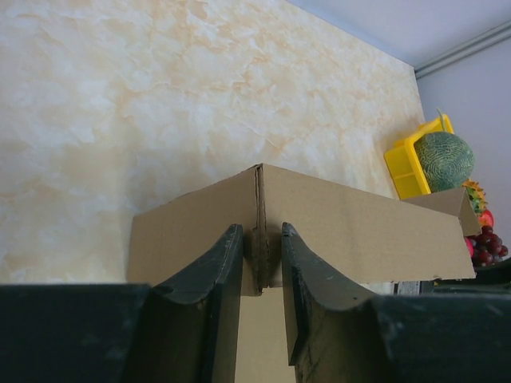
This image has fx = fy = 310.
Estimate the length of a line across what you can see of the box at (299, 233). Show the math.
Real size ≈ 30.5 cm
Endpoints: (134, 218), (466, 250)
Apparent size = √((466 - 134)² + (250 - 218)²) = 334 px
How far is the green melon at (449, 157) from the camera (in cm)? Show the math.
Real size ≈ 8.9 cm
Endpoints: (423, 168), (471, 149)
Apparent size = √((471 - 423)² + (168 - 149)²) = 52 px
Depth = focal length · real size / apparent size = 310 · 8.9 / 52 = 53.1 cm
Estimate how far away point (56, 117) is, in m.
0.261
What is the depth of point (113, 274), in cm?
26.7
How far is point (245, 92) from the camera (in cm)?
40.5
